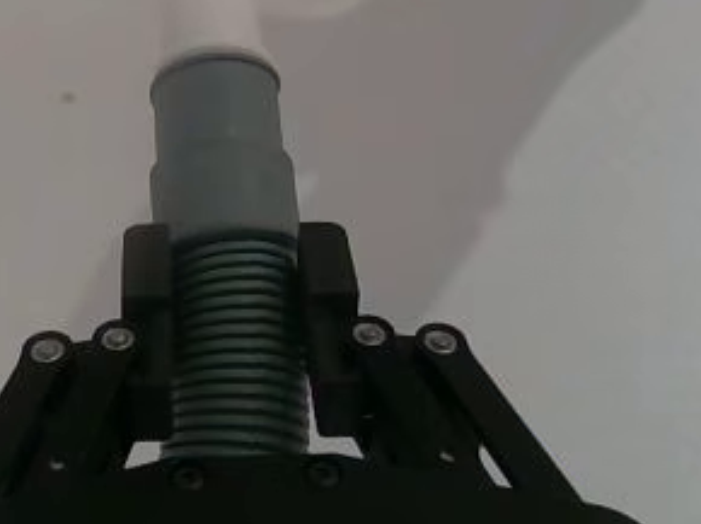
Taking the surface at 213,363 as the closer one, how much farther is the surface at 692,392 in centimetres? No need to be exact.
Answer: around 14 cm
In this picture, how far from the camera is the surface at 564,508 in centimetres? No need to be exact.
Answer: around 11 cm
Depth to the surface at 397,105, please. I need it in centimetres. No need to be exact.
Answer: around 33 cm
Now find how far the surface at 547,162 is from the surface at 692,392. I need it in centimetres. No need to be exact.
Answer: around 8 cm
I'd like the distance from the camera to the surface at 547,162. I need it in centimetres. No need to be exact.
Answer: around 32 cm
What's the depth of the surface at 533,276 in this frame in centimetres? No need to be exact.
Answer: around 30 cm
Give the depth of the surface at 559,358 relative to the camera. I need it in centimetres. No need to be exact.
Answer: around 28 cm
